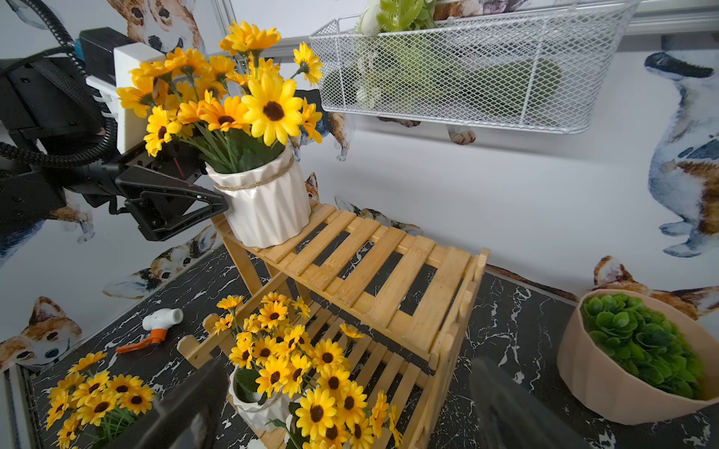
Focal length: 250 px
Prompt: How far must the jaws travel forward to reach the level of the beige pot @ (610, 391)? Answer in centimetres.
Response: 13.1 cm

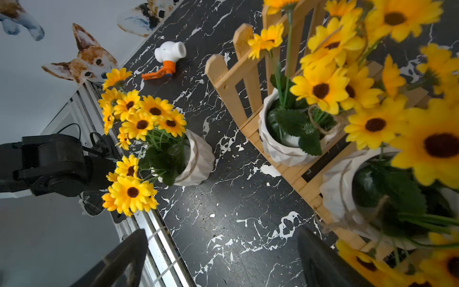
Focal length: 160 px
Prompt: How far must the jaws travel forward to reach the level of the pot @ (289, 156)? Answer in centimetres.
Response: 9.7 cm

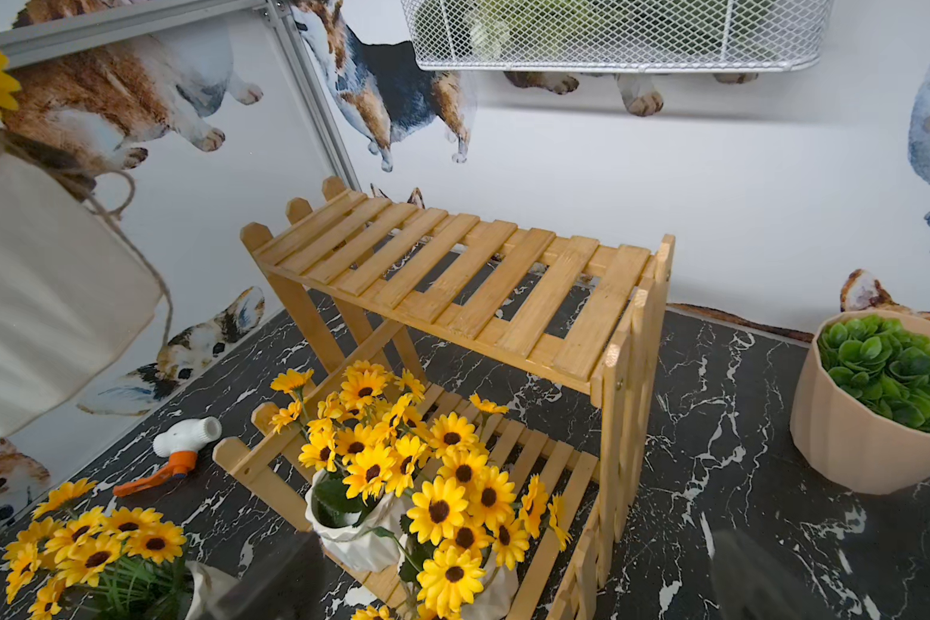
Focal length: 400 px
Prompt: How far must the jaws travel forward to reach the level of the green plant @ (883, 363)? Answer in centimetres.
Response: 23.9 cm

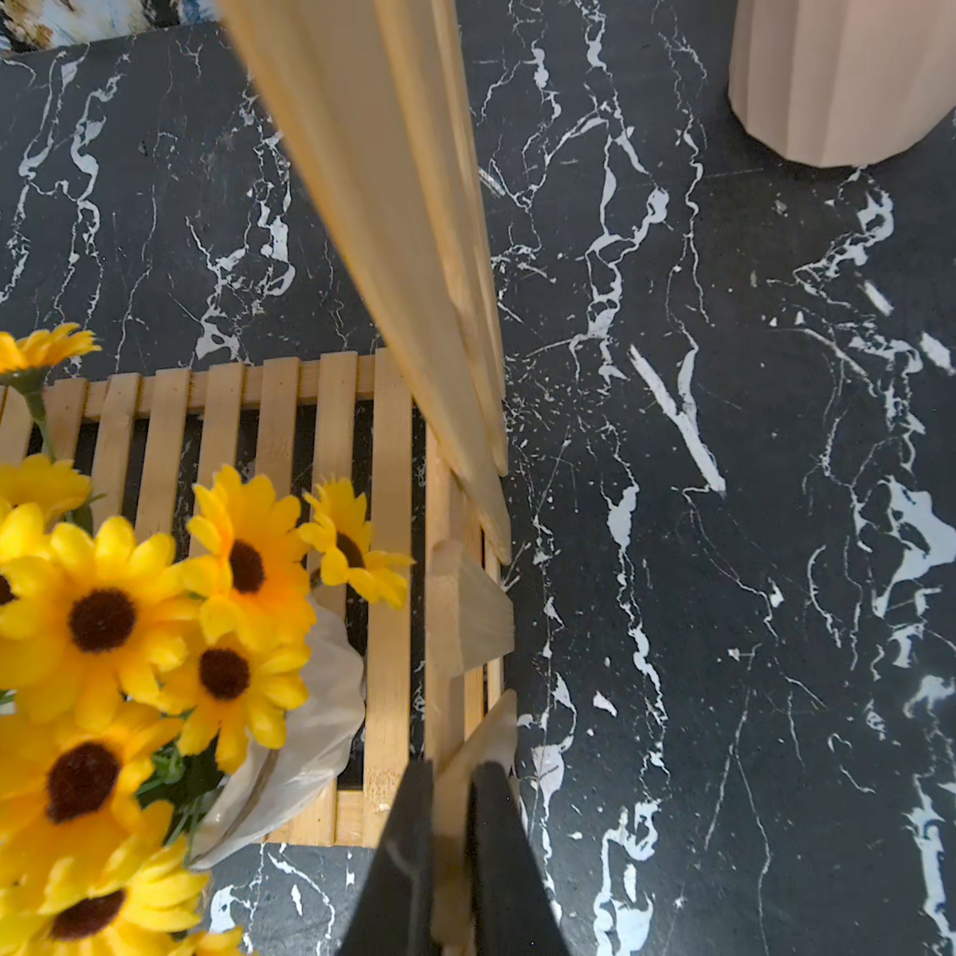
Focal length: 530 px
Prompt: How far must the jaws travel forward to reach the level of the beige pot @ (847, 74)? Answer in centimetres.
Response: 21.4 cm

